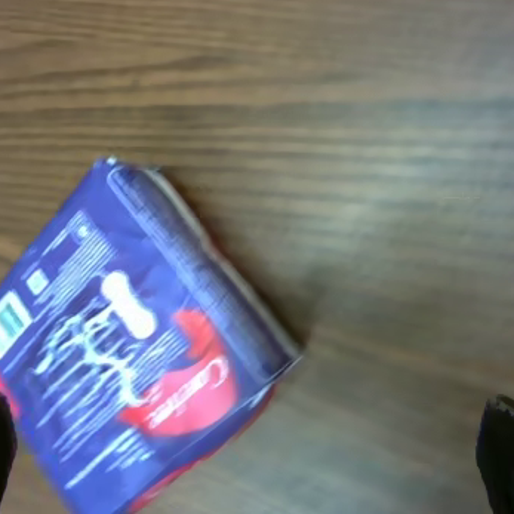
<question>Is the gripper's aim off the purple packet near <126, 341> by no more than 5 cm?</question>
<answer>No.</answer>
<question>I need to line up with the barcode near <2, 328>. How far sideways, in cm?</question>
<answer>Looks like 11.2 cm left.</answer>
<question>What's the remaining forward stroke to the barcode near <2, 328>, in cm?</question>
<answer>Approx. 11.3 cm.</answer>
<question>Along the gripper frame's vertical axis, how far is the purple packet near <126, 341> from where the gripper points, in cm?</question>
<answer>It's 4.6 cm down in the gripper's frame.</answer>
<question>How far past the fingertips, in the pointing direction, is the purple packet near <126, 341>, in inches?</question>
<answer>Around 3.5 in to go.</answer>
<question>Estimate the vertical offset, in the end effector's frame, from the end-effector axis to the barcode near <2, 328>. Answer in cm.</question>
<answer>Shift 5.6 cm down.</answer>
